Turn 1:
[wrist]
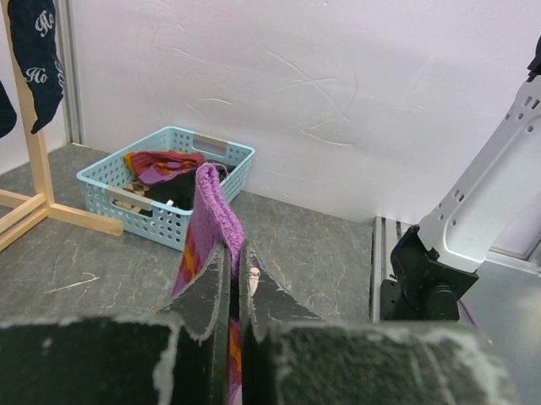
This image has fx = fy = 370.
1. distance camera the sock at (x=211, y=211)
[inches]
5.8 in
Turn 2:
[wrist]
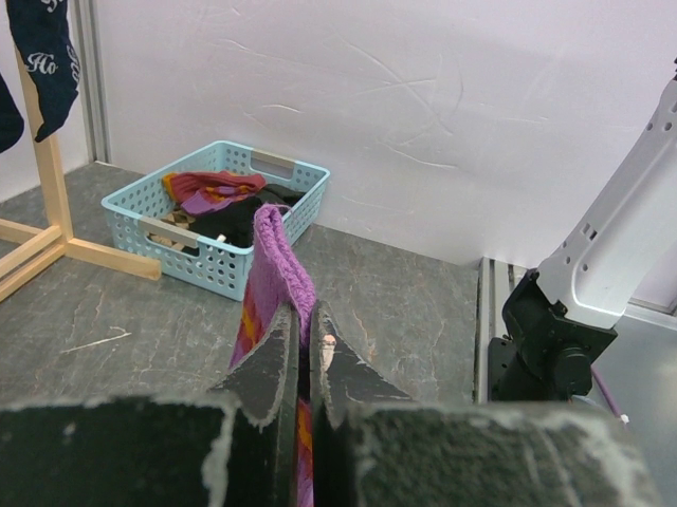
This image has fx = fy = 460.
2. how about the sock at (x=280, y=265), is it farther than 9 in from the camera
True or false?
false
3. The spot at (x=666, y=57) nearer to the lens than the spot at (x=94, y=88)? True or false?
true
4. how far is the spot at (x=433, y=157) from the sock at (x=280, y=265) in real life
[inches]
23.5 in
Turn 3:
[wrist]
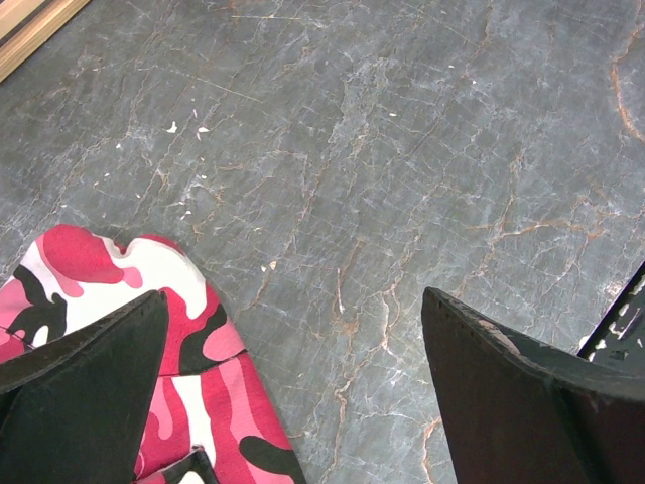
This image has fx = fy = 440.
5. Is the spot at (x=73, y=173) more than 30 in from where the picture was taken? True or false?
false
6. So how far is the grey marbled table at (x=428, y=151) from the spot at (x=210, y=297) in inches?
8.3 in
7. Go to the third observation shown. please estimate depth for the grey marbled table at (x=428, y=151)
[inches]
14.3 in
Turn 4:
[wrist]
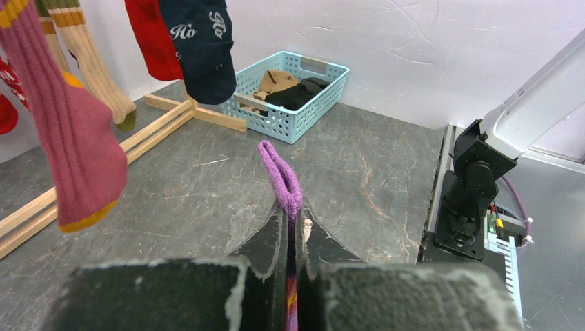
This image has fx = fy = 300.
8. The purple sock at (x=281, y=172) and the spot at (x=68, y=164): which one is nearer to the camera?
the purple sock at (x=281, y=172)
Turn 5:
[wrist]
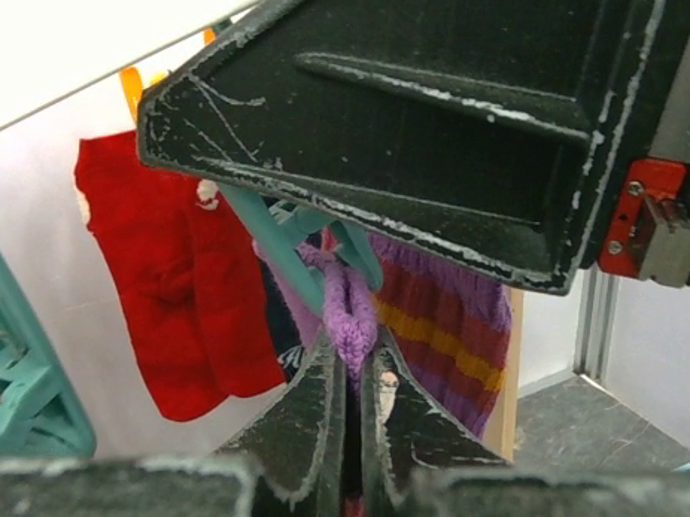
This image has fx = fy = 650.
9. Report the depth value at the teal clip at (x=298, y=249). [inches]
5.6 in
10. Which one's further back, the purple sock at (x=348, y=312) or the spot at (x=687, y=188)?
the purple sock at (x=348, y=312)
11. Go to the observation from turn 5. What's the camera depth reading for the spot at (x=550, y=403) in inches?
29.0 in
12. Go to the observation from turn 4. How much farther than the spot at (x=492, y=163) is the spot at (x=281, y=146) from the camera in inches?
8.3 in
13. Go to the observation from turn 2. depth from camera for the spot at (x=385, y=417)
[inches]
1.3 in
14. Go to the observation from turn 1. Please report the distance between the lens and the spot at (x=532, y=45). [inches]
23.1 in
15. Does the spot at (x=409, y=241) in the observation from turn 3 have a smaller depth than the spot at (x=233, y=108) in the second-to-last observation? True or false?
true
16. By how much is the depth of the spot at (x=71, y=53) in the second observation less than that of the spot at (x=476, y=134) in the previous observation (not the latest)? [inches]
2.9 in
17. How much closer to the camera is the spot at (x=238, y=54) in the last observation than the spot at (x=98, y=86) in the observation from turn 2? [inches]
26.5 in
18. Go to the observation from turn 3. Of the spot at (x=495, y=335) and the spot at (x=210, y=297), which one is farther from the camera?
the spot at (x=210, y=297)
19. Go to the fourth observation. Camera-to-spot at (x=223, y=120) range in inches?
26.2 in
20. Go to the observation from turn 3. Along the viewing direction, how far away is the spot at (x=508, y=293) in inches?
13.2 in
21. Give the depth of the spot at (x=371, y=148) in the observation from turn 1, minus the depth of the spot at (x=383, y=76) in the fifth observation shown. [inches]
24.1 in
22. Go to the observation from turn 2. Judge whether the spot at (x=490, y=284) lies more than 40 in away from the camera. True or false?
false
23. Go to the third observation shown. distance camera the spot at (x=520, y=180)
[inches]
14.2 in
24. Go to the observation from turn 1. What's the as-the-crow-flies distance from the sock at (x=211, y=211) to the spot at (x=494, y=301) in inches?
23.9 in
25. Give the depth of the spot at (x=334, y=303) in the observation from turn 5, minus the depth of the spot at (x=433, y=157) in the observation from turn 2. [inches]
-22.3 in
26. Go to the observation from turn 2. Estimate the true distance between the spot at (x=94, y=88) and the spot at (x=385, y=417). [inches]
35.9 in
